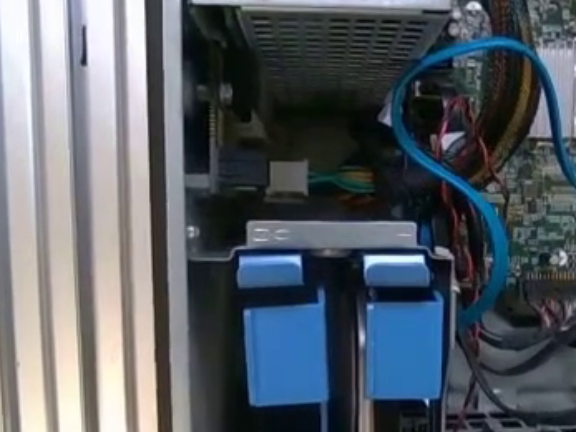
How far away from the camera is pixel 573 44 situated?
0.297 metres

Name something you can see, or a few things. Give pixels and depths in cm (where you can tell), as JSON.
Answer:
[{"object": "disk", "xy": [399, 334], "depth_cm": 16.8}, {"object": "blue data cable", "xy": [497, 226]}]

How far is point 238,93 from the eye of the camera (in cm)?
19.6

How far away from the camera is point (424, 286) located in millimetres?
170

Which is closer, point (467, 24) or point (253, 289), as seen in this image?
point (253, 289)

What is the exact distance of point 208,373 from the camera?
0.178 metres

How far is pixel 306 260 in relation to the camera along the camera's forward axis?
173mm

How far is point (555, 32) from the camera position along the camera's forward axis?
0.983ft

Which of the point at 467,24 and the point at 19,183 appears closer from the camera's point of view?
the point at 467,24

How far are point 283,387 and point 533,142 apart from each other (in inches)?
7.59

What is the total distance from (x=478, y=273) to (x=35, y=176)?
0.206m

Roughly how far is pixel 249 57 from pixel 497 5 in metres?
0.095

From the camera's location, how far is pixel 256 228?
0.170m

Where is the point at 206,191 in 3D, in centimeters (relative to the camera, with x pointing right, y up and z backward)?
(-2.1, 0.6, -17.5)

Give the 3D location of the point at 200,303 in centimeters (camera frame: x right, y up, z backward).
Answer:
(-2.2, -2.2, -16.7)

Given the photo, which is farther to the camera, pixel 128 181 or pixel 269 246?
pixel 128 181

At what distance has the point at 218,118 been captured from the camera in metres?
0.188

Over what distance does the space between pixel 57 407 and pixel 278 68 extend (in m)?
0.199
